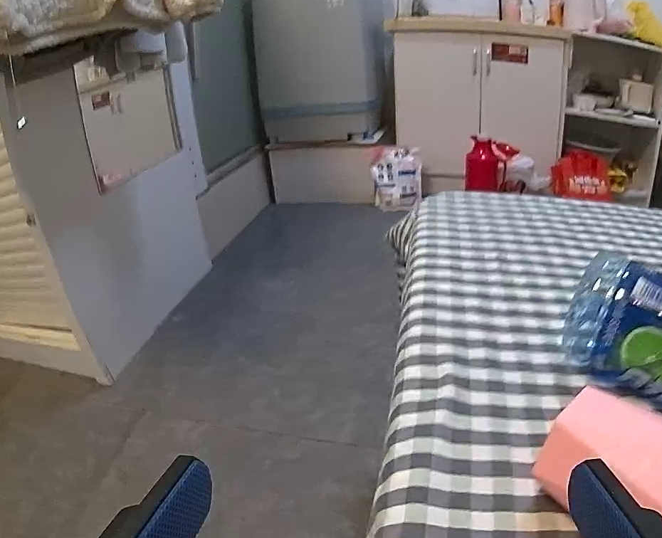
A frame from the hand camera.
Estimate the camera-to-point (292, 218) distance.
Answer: Point (292, 218) sits about 1.880 m away.
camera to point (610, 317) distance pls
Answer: Looks like 0.195 m.
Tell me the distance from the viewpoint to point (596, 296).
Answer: 0.203 m or so.
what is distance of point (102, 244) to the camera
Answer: 1.030 m, roughly.
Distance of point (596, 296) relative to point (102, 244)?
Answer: I'd say 1.111 m.
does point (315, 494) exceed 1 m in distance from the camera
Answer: no
